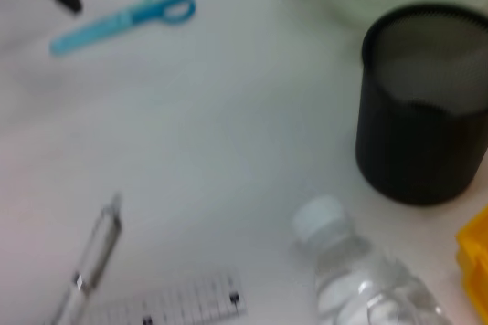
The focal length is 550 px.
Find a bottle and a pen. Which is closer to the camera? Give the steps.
Bottle: at (365, 288), depth ≈ 28.1 cm
Pen: at (107, 231), depth ≈ 34.8 cm
Depths: 28.1 < 34.8
Closer to the camera: bottle
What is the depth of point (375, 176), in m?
0.350
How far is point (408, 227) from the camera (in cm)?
34.4
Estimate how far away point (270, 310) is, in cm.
31.8
